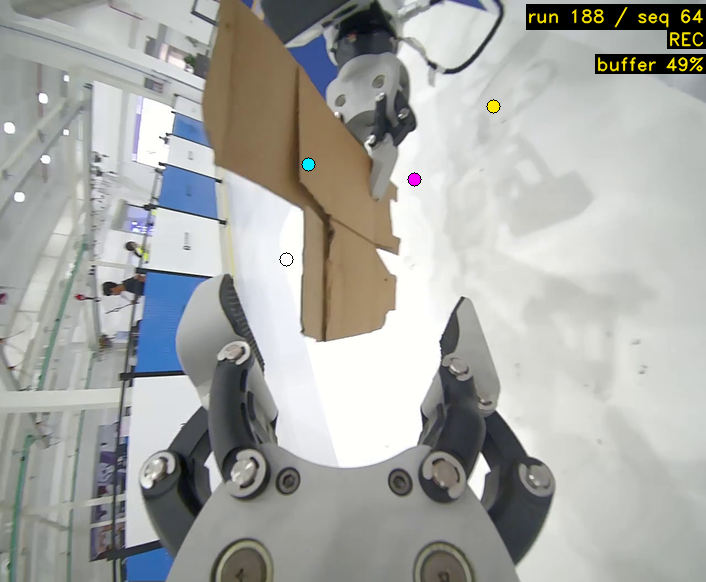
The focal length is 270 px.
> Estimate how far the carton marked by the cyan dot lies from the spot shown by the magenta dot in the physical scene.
Approx. 281 millimeters
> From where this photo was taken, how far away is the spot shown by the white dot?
Approx. 704 millimeters
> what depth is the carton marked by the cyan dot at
Approx. 146 millimeters
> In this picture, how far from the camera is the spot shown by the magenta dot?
Approx. 379 millimeters
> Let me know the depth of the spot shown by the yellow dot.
Approx. 291 millimeters
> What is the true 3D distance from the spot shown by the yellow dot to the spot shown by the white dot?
Approx. 538 millimeters
